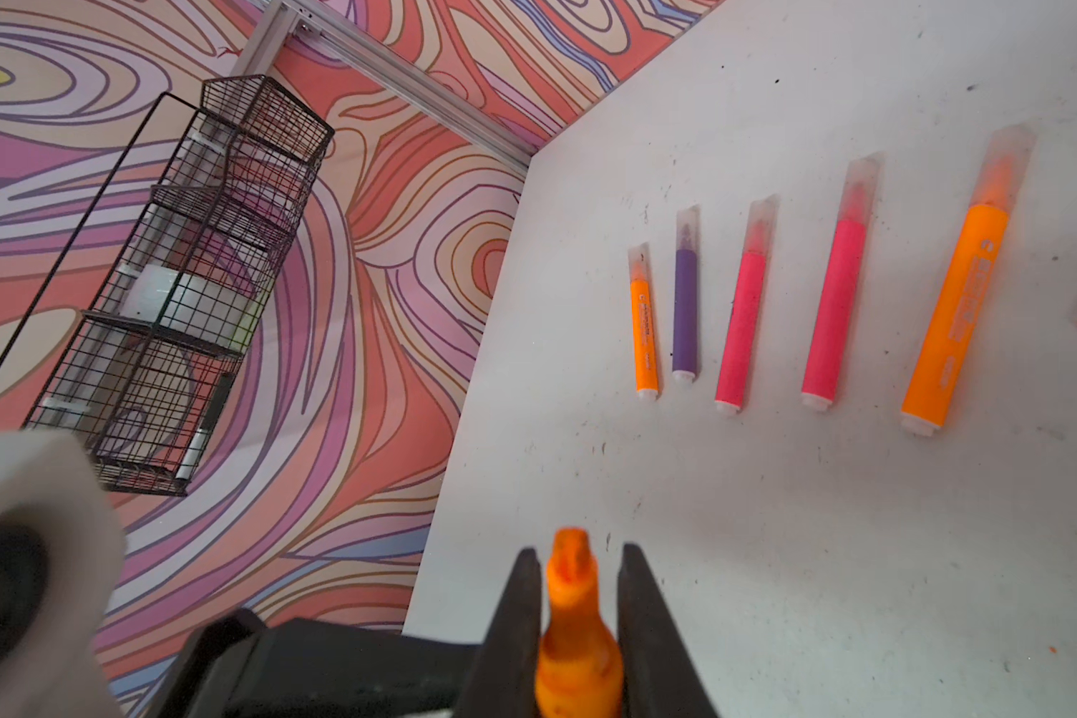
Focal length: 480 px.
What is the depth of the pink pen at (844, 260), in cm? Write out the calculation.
Actual size ≈ 13.6 cm
Edge pixels: (815, 409), (864, 158)
Size in the image = √((864 - 815)² + (409 - 158)²) = 256 px
Distance from the camera = focal length × actual size / size in the image = 480 × 13.6 / 256 = 25.5 cm
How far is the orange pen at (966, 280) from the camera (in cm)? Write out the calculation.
Actual size ≈ 13.9 cm
Edge pixels: (917, 433), (1018, 125)
Size in the image = √((1018 - 917)² + (433 - 125)²) = 324 px
Distance from the camera = focal length × actual size / size in the image = 480 × 13.9 / 324 = 20.6 cm
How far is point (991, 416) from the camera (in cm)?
19.5
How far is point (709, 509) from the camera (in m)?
0.282
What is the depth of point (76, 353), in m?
0.456
